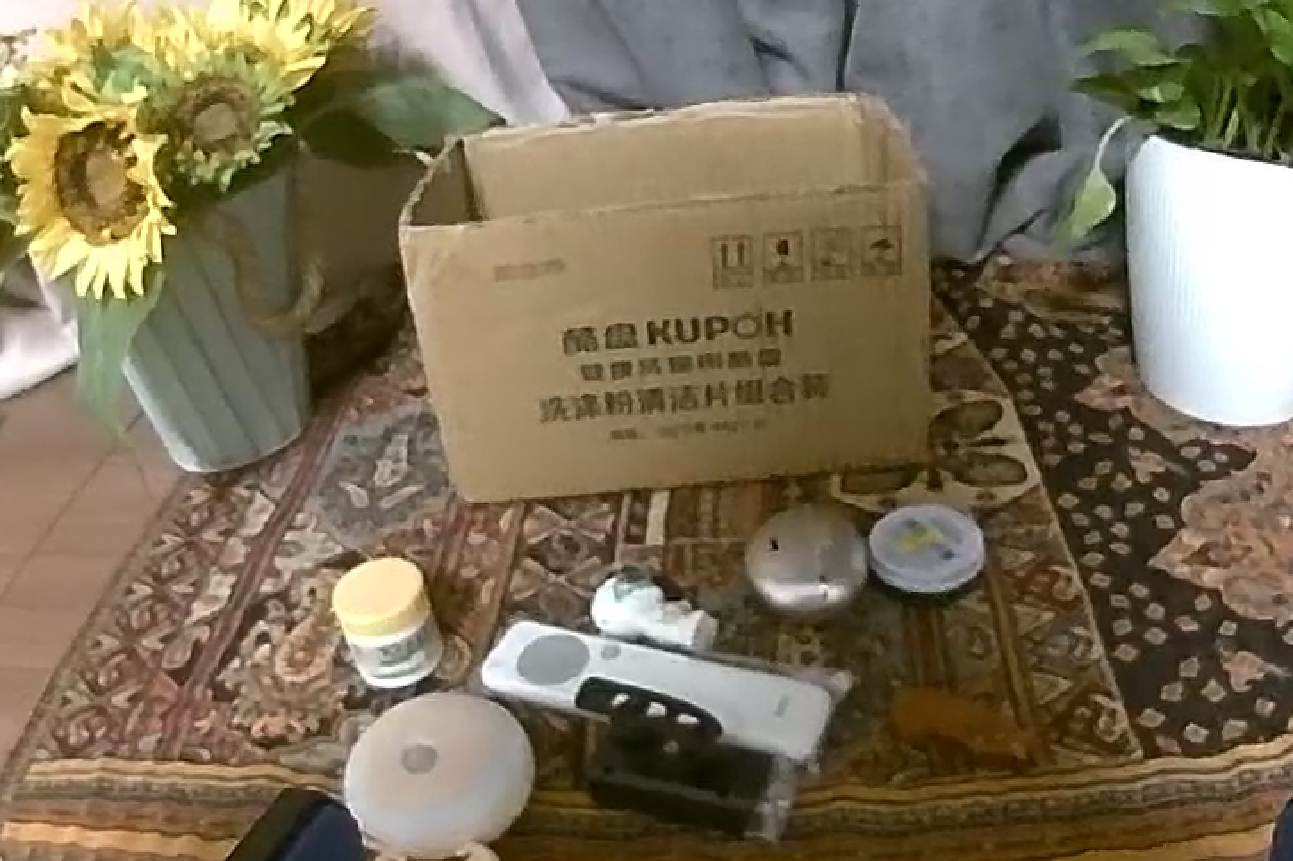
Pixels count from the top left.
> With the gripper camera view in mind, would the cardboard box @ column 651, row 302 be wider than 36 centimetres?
No
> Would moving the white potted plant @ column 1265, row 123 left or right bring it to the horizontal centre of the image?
Left
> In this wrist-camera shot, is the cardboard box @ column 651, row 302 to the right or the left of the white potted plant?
Left
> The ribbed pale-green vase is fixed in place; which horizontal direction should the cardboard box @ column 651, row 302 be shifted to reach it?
Left
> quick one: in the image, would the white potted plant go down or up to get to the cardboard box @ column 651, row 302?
Down
